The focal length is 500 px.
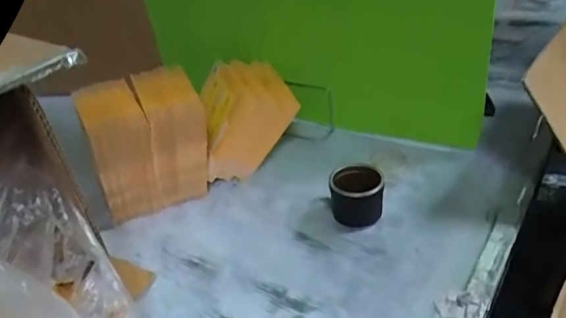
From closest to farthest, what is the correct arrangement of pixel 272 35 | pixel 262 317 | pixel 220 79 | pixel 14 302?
1. pixel 14 302
2. pixel 262 317
3. pixel 272 35
4. pixel 220 79

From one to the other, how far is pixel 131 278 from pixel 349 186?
0.279m

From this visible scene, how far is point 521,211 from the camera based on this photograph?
61.8 cm

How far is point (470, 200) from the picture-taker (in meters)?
0.638

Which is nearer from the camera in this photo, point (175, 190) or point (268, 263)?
point (268, 263)

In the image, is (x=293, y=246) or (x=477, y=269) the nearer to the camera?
(x=477, y=269)

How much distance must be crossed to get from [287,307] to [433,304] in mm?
151

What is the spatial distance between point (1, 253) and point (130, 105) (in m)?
0.262

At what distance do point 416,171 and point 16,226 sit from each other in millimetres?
496

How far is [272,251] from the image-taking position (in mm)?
602

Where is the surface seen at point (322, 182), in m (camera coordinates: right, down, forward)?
(0.055, 0.033, 0.698)

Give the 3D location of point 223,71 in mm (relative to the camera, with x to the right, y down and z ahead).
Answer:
(-90, -133, 758)

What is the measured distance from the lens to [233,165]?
0.731 m

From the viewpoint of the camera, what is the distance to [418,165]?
2.352 feet

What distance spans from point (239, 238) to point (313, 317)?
0.149 m

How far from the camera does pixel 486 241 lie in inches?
22.76

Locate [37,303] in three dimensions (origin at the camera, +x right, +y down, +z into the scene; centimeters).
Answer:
(-18.2, 10.7, 37.1)

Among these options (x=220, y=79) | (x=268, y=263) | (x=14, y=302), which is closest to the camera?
(x=14, y=302)

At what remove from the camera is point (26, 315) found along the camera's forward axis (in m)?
0.365

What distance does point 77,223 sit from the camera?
0.470m

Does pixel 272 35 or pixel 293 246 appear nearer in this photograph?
pixel 293 246

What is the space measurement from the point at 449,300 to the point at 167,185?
38.2 centimetres

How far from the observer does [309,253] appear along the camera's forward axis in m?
0.593
